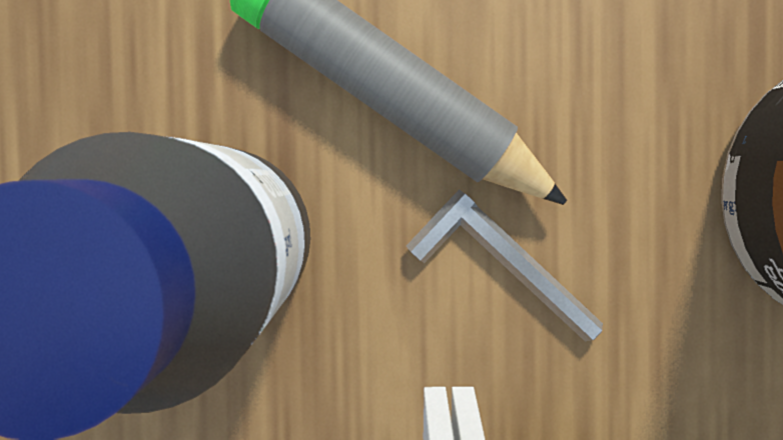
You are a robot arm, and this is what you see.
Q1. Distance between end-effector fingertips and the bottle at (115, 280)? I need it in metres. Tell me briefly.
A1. My estimate: 0.051 meters.

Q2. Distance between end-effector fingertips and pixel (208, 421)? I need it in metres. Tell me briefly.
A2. My estimate: 0.092 meters.

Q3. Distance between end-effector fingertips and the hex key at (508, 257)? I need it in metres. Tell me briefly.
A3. My estimate: 0.069 meters.

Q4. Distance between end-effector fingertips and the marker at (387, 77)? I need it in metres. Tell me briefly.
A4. My estimate: 0.078 meters.

